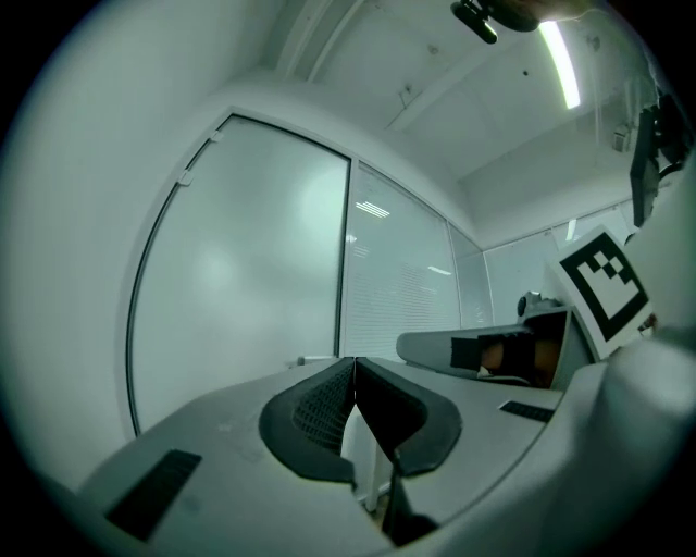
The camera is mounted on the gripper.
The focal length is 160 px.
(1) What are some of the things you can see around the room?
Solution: Frosted door, glass partition, ceiling light, square printed marker, gripper fingers
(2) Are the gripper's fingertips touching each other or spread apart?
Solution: The gripper looks closed, with its fingertips meeting.
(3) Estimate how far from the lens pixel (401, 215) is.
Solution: approx. 1.25 metres
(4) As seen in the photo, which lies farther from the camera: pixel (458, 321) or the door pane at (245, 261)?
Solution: pixel (458, 321)
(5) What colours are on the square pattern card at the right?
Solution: Black and white
